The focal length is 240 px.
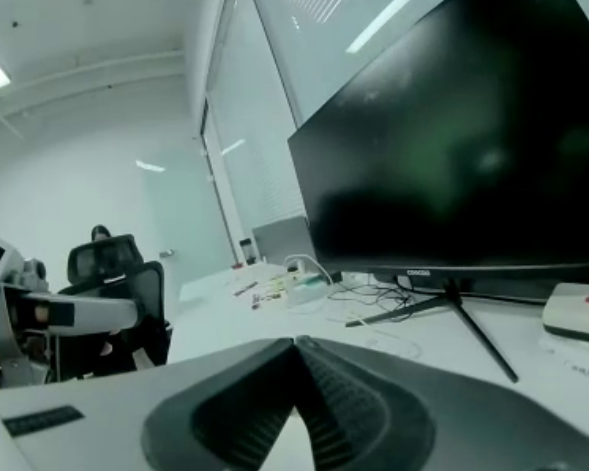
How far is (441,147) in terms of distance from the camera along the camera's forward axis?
0.924 ft

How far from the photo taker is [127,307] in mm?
175

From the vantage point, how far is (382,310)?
505 mm

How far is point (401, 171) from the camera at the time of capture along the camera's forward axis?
0.349 metres

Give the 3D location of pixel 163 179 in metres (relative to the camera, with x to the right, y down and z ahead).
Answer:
(-1.679, -0.707, 2.775)

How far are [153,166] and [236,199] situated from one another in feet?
5.296

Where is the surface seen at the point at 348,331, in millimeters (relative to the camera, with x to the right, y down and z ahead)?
(111, 199, 475)

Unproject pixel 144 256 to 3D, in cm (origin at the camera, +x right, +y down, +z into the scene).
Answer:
(-188.1, 28.5, 271.0)

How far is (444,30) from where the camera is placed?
21.5 cm

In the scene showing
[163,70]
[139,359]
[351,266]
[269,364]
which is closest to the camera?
[269,364]

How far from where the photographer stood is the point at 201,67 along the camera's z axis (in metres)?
1.885

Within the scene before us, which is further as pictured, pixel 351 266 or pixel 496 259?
pixel 351 266

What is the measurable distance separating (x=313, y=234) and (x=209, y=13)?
1964mm

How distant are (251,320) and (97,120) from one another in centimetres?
359.7

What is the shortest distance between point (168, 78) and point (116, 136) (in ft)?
3.657

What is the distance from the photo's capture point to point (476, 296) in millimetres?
393

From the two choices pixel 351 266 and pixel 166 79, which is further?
pixel 166 79

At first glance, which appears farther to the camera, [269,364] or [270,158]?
[270,158]

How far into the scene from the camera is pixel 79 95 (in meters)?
2.366

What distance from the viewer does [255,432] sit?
0.077 metres

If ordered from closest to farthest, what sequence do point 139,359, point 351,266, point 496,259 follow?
point 496,259 → point 351,266 → point 139,359

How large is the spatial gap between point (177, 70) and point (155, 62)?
0.349 m

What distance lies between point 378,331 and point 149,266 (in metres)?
1.052
